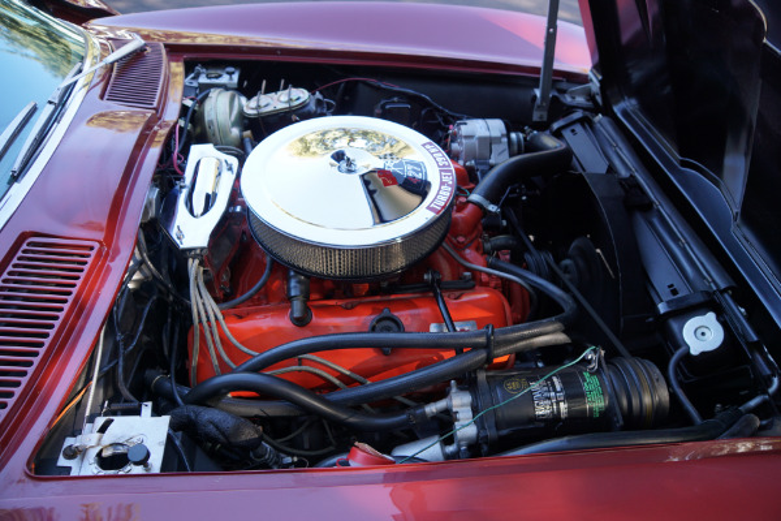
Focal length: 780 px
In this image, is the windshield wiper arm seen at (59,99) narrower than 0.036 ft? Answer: No.
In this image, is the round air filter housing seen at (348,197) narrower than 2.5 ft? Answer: Yes.
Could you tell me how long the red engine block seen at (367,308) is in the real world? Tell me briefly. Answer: 1.9 ft.
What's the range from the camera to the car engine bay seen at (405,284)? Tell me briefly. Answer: 4.6 ft or so.
